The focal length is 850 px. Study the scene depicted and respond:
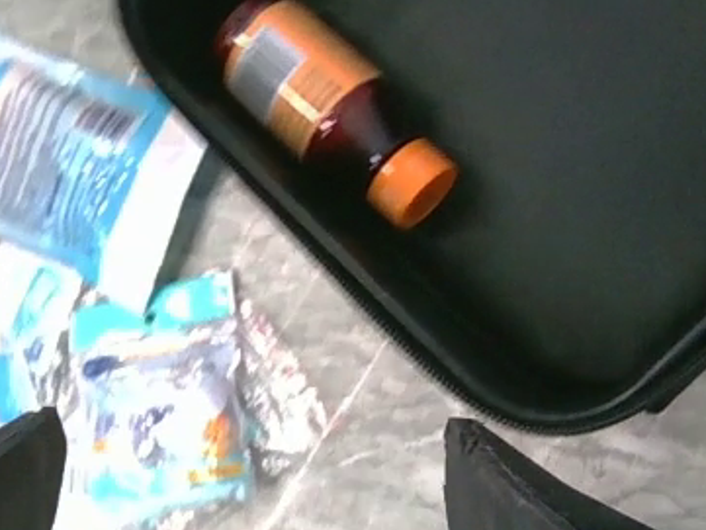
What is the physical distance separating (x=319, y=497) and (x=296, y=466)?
16 mm

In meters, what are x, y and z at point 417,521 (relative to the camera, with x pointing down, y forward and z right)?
(0.100, 0.329, 0.025)

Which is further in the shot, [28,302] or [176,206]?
[28,302]

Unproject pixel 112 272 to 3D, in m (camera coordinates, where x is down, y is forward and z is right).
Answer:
(0.004, 0.367, -0.106)

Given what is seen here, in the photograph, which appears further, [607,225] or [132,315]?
[132,315]

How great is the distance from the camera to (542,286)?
1.034 feet

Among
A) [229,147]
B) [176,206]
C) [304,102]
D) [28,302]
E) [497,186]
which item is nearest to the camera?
[229,147]

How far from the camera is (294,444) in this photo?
348 mm

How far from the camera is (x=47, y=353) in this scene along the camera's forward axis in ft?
1.254

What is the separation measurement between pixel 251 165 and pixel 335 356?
0.337 ft

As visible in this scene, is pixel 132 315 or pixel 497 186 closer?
pixel 497 186

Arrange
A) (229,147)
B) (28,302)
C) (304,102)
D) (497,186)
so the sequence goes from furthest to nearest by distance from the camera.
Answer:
(28,302)
(497,186)
(304,102)
(229,147)

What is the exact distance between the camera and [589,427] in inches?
9.12

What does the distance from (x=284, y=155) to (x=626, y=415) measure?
15.0cm

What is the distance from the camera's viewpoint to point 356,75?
1.000ft

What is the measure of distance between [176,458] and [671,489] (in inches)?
7.35

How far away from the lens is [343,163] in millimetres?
308

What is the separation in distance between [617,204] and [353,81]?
103 mm

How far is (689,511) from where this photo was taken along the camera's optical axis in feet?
0.980

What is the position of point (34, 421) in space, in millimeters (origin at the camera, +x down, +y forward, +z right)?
(25, 131, -51)

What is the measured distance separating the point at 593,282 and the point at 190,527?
19.7 centimetres

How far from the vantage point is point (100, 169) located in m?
0.369

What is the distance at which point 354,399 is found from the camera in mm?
342
